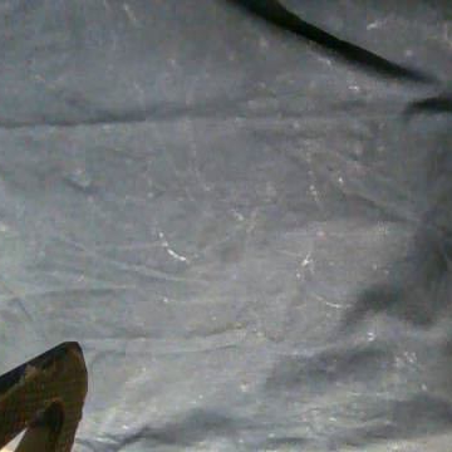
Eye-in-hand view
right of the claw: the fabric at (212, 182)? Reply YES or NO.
NO
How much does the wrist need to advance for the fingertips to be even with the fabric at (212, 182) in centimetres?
8.8 centimeters
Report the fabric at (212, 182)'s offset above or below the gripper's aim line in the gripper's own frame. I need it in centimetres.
up: 1.7 centimeters
